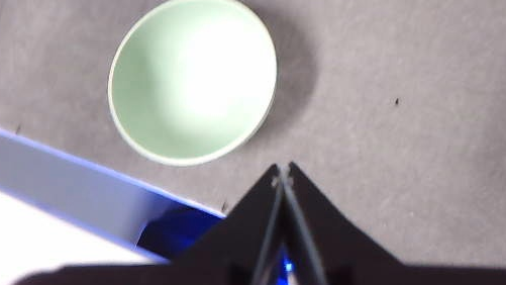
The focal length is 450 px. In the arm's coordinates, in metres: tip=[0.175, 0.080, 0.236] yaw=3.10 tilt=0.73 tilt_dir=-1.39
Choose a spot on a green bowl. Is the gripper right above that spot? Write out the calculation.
Green bowl: pixel (191, 86)
Spot straight below the gripper: (339, 220)
Offset right in the picture: about -0.129 m
Offset up in the picture: about 0.115 m
Picture right, in the arm's axes = (cos(yaw), sin(yaw)) = (cos(3.10), sin(3.10)) = (-0.999, 0.042)
Picture up, in the arm's axes = (-sin(yaw), cos(yaw)) = (-0.042, -0.999)
Move = offset right * picture right + offset up * picture up = -0.129 * (-0.999, 0.042) + 0.115 * (-0.042, -0.999) = (0.124, -0.120) m
Target = tip + move = (0.175, 0.080) + (0.124, -0.120) = (0.299, -0.040) m
Distance to move = sqrt(0.124^2 + (-0.120)^2) = 0.173 m
Lined up (within 0.02 m)? 0.173 >= 0.02, so no
